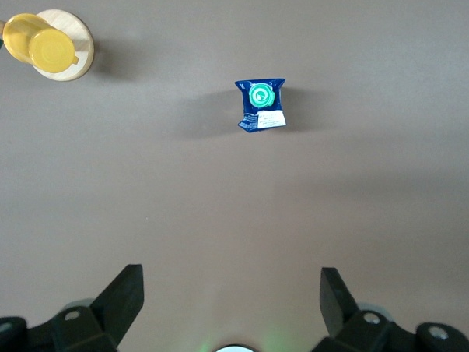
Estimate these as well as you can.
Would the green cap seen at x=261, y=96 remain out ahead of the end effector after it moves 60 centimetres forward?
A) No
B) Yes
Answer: A
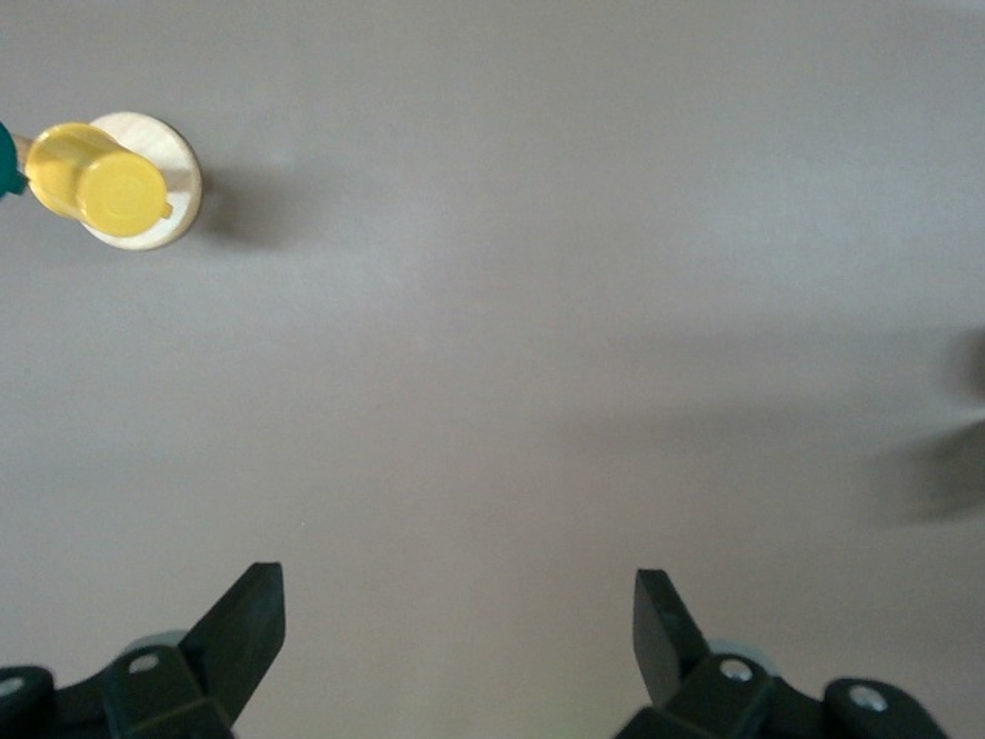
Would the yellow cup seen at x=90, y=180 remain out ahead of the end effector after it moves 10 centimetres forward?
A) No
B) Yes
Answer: B
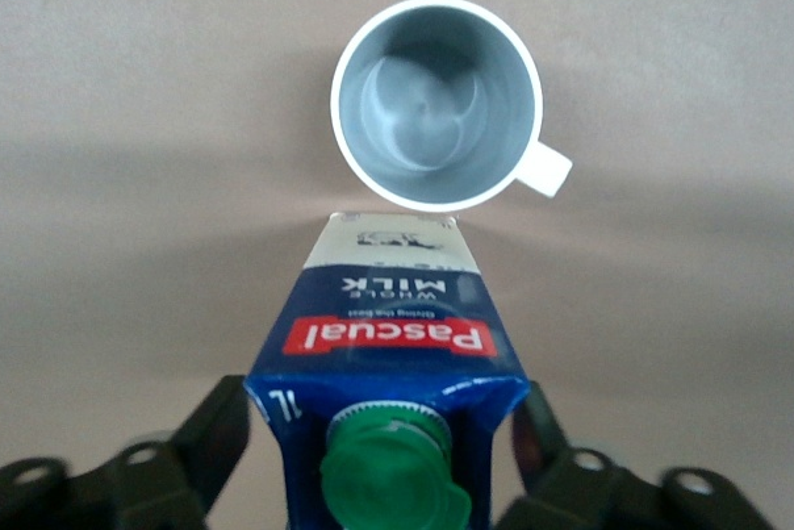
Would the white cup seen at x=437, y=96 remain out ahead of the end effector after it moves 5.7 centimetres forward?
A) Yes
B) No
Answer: A
